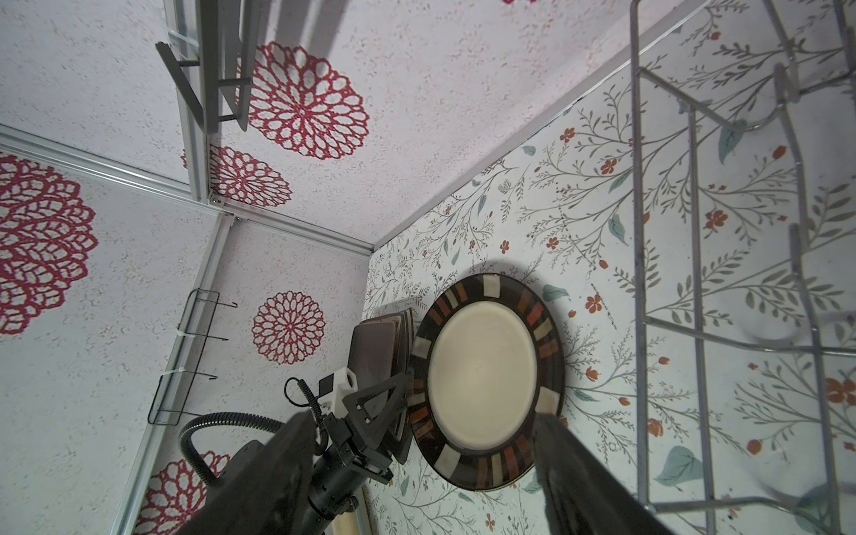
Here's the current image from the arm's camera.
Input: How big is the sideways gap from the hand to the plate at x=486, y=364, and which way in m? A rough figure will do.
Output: right: 0.08
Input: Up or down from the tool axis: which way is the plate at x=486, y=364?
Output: down
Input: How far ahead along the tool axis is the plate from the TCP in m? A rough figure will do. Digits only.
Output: 0.21
